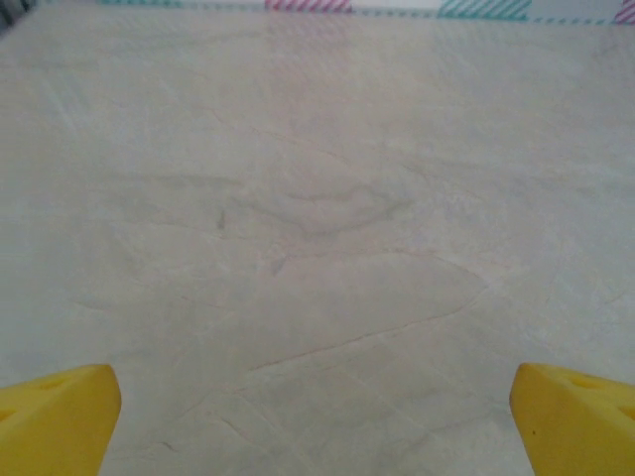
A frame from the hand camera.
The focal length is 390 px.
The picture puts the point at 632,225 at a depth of 21.4 cm.
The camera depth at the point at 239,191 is 22.4 cm.
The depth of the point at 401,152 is 24.7 cm.
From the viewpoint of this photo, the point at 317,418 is 15.2 cm away.
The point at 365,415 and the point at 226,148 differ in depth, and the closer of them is the point at 365,415.
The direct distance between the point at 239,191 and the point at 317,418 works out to 12.9 cm.
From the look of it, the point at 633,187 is 23.2 cm from the camera.
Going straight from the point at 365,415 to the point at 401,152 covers 16.0 cm.
